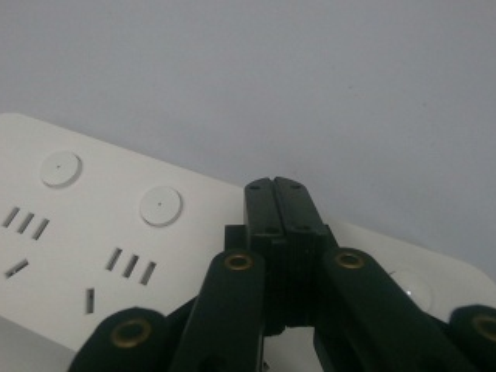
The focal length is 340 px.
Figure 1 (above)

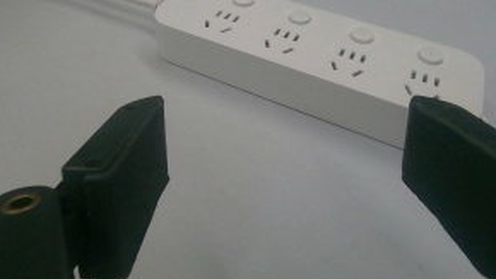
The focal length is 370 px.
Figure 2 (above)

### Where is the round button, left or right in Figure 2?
Right.

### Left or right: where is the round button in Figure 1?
Left.

